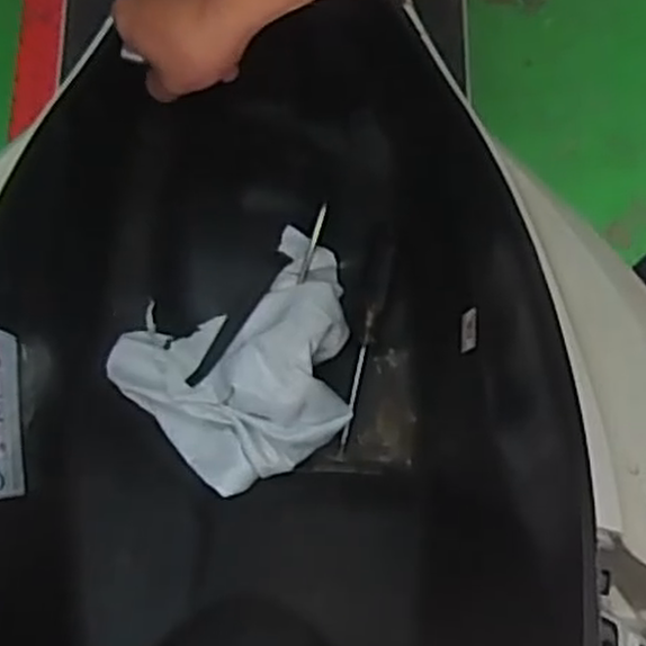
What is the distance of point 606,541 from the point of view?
1.149ft

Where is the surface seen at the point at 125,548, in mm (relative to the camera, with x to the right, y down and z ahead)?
(-131, 150, 530)

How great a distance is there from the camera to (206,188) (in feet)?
2.15

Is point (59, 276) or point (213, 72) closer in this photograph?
point (213, 72)

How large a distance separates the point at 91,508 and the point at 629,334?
1.162 feet

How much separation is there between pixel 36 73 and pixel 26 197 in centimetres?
69.1

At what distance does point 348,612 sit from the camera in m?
0.54

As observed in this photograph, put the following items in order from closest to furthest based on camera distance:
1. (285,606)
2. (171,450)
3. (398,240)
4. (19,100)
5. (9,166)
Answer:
(9,166) < (285,606) < (171,450) < (398,240) < (19,100)

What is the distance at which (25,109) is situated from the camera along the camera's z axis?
3.928ft

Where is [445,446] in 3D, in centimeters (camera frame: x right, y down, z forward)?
(9.3, 9.4, 63.0)

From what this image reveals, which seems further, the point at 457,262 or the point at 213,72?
the point at 457,262

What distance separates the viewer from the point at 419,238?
2.187 feet

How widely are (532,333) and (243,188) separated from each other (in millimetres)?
258

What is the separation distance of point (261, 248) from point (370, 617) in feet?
0.94

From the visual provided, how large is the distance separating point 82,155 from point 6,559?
31.3 centimetres

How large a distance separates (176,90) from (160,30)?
0.145 ft

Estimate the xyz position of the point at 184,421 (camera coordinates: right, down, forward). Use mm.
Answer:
(-104, 74, 602)

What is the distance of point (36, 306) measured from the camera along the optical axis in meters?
0.62

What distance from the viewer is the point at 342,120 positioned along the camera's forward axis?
708mm

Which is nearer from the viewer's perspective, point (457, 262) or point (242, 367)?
point (242, 367)

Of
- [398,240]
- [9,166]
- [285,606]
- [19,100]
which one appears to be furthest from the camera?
[19,100]

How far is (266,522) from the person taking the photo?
56.7 cm

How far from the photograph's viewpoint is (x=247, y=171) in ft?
2.19
